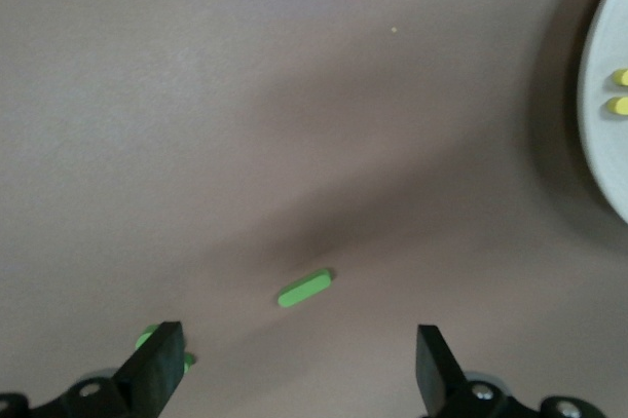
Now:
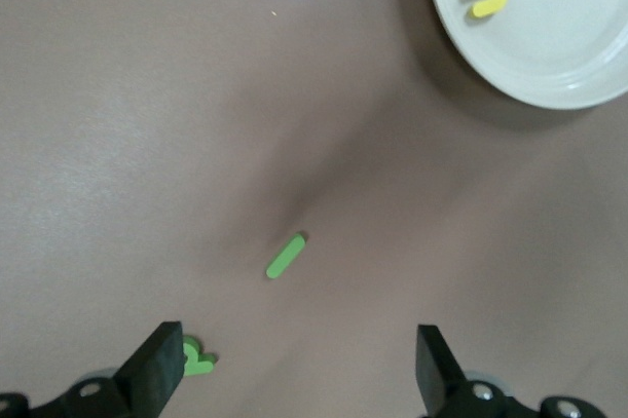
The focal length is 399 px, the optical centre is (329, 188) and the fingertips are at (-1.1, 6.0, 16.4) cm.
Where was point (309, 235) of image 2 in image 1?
[338, 275]
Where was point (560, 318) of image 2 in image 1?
out of view
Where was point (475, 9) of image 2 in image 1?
[618, 103]
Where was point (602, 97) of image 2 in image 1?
out of view
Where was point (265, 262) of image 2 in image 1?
[279, 288]
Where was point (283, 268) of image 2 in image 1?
[298, 300]
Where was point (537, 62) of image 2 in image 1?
out of view
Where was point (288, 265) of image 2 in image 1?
[305, 298]
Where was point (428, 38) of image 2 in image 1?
[549, 114]
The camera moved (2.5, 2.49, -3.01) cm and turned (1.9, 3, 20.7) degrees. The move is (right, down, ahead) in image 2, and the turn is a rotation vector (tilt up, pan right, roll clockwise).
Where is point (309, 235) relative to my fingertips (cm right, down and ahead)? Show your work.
Same point in image 1: (338, 275)
Lens distortion: small
With the camera's turn undone = (338, 275) rotated by (-1.9, -3, -20.7) degrees = (350, 283)
Disparity in y = 283 - 235 = 48 px
Pixels from centre = 283 - 188 = 95 px
Depth = (focal length × move down - pixels from centre × move ahead) / disparity = (399 × 2.49 - 95 × (-3.01)) / 48 = (993.51 - (-285.95)) / 48 = 1279.46 / 48 = 26.7 cm
Right of the camera = (x - centre x) × depth / focal length = (309 - 329) × 26.7 / 399 = -1.3 cm
Down from the camera = (y - centre y) × depth / focal length = (235 - 188) × 26.7 / 399 = 3.1 cm
From the fingertips = (right, down, depth) - fingertips = (-1.3, 3.1, 26.7) - (-1.1, 6.0, 16.4) = (-0.2, -2.9, 10.3) cm
Is that point where the fingertips would close? no
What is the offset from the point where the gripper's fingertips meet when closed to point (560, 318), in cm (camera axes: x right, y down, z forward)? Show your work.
Same point in image 1: out of view, so can't triangulate
Estimated depth ≈ 31.1 cm
Right of the camera ≈ 18.2 cm
Down from the camera ≈ 10.3 cm
From the fingertips = (right, down, depth) - fingertips = (18.2, 10.3, 31.1) - (-1.1, 6.0, 16.4) = (19.3, 4.3, 14.7) cm
Is that point where the fingertips would close? no
